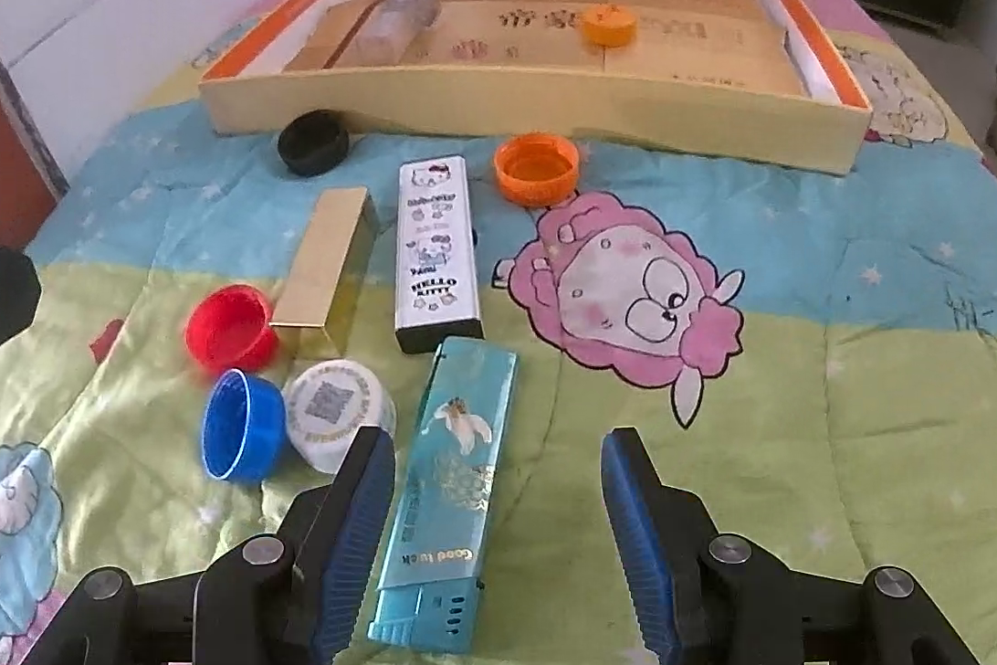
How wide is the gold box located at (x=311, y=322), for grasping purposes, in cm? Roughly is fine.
2
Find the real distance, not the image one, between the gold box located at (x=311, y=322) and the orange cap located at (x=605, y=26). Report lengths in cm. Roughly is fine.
21
